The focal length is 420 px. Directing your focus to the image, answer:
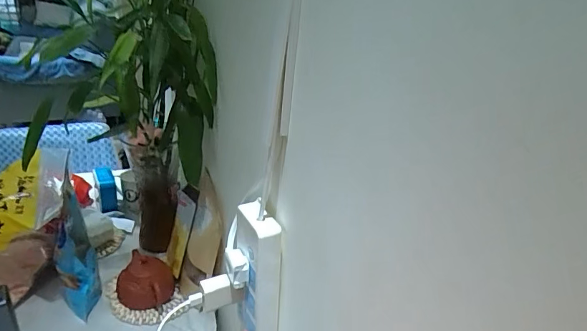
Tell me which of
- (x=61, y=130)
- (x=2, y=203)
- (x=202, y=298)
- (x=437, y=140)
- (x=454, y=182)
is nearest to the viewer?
(x=437, y=140)

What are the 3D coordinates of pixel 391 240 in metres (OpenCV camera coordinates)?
(0.111, 0.084, 0.470)

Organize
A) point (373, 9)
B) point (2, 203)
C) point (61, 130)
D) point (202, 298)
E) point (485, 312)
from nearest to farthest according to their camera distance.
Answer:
point (373, 9)
point (485, 312)
point (202, 298)
point (2, 203)
point (61, 130)

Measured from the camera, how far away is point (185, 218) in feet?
2.938

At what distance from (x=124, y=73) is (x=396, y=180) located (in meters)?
0.466

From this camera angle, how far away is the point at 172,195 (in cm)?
97.8

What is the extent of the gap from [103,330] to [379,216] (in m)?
0.623

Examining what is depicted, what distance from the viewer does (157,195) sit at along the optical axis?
3.109 feet

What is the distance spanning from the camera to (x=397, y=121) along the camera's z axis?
0.361 m

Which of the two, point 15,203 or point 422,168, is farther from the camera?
point 15,203

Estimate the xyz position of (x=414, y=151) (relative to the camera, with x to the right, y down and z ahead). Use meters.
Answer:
(0.112, -0.013, 0.388)

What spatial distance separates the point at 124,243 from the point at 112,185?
172 mm

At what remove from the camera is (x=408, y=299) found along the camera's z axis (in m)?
0.492

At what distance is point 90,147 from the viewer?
1381mm

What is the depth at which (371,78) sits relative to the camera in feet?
1.029

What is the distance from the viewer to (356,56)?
0.945 ft

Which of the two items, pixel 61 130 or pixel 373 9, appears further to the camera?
pixel 61 130

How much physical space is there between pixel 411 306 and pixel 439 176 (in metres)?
0.181

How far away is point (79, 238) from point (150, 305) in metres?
0.190

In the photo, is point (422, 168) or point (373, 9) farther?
point (422, 168)

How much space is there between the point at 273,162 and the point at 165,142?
0.447m

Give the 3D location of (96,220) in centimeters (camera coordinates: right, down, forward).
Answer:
(-46.3, 12.8, 97.8)

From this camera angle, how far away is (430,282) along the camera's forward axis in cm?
47.9
